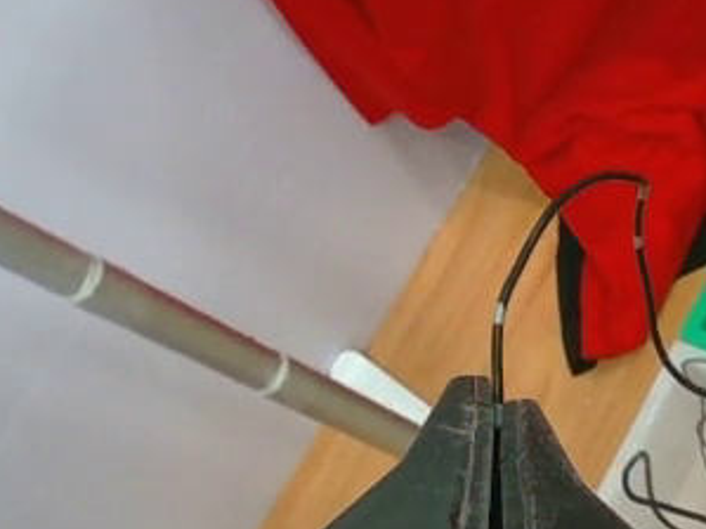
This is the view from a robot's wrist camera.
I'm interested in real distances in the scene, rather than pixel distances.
Input: What distance is there between point <48, 83> and point <131, 440>? No need to be exact. Answer in a sentence.
Output: They're about 25 centimeters apart.
Input: Compared with point <133, 527>, is point <95, 88> farther from the camera? Write 1 for yes and 0 for no.
Output: 0
Input: From where the camera is, is point <131, 440> the more distant one compared to point <681, 357>? Write 1 for yes and 0 for no.
Output: 1
